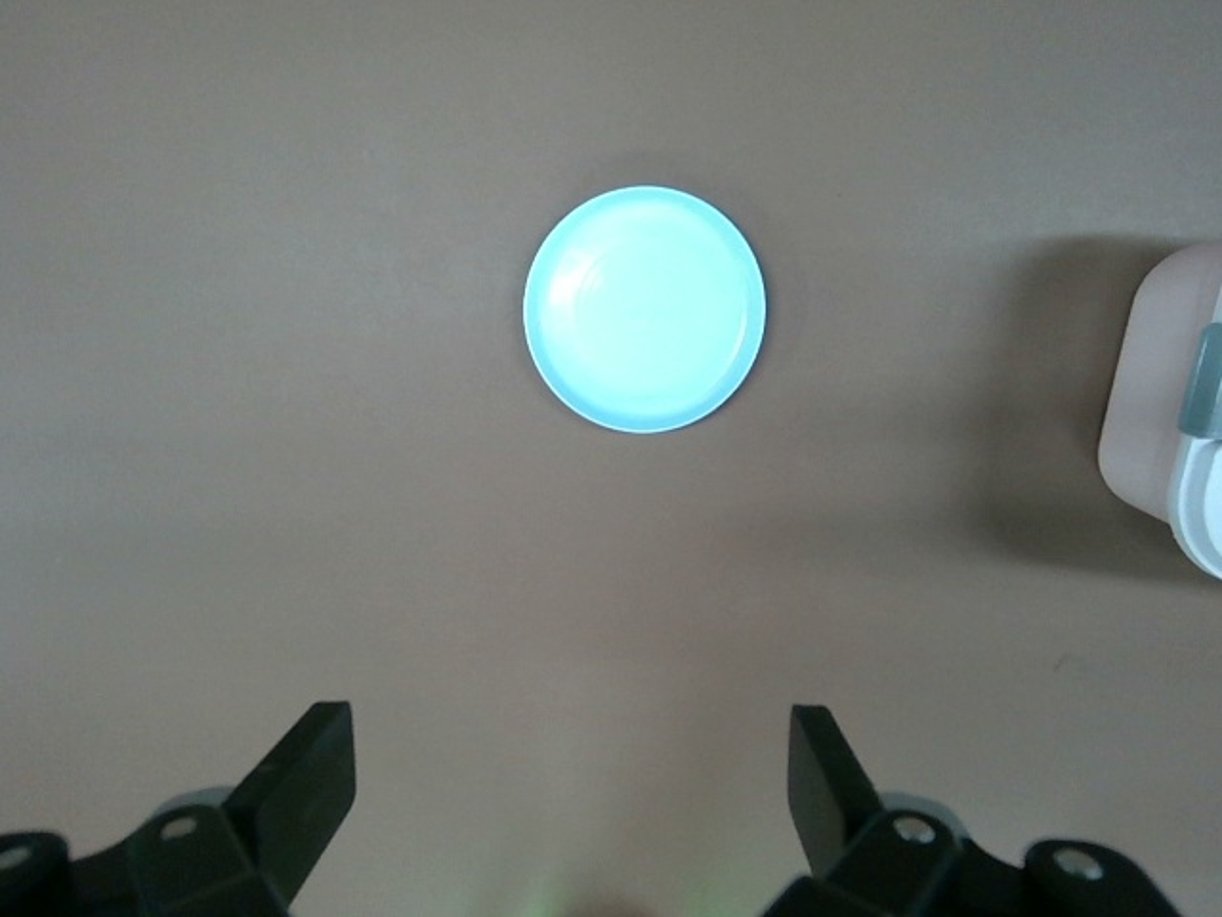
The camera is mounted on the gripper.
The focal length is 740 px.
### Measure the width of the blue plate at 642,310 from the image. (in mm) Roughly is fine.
Probably around 185 millimetres.

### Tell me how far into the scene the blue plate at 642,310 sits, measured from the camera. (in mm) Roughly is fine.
577 millimetres or so.

